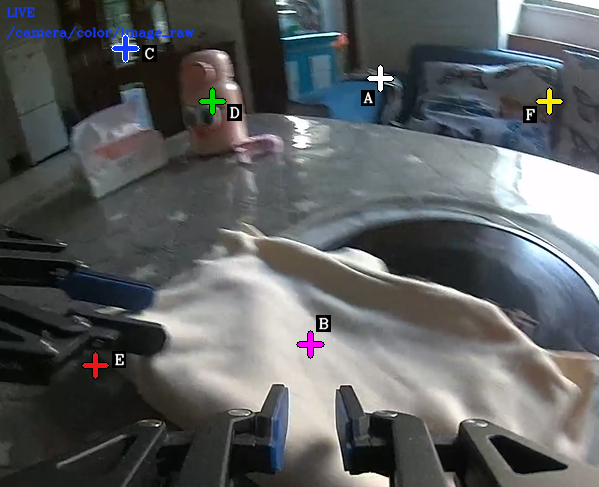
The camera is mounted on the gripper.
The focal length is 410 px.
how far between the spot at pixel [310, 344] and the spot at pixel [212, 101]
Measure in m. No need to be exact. 0.44
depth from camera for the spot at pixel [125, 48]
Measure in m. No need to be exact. 3.84
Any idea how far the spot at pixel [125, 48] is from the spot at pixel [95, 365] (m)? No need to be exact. 4.57
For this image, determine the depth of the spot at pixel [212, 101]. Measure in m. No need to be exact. 0.55
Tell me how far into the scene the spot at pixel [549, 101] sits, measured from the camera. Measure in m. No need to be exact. 1.39
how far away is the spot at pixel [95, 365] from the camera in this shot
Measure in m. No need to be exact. 0.24
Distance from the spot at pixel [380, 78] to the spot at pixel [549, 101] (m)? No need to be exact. 0.73
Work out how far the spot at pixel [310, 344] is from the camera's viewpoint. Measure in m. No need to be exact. 0.22
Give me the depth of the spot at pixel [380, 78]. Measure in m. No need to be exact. 1.71
